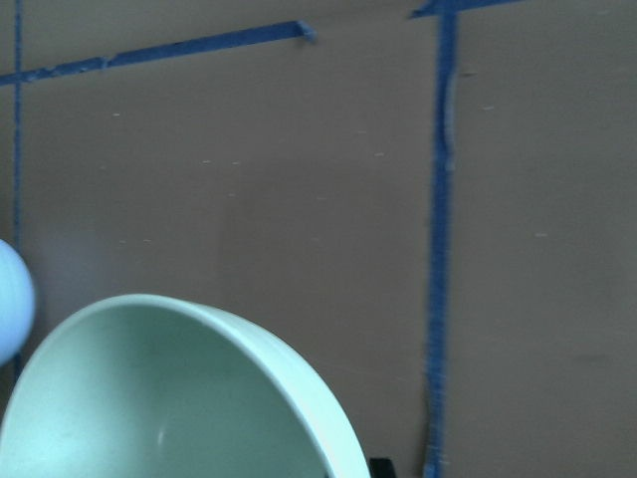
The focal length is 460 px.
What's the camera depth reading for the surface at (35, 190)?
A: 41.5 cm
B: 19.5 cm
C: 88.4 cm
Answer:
A
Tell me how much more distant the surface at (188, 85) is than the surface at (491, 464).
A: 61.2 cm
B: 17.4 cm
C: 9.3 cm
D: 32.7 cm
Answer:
C
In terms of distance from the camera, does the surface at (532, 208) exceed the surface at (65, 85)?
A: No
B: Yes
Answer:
A
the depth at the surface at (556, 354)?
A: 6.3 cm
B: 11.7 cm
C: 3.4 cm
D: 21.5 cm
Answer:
D
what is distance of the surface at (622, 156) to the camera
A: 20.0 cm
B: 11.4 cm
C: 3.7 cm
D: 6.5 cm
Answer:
A
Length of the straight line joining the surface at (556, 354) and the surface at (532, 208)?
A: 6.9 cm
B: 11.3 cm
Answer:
A
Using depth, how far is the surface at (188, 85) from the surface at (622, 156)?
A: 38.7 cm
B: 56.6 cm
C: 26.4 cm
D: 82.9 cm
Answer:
C
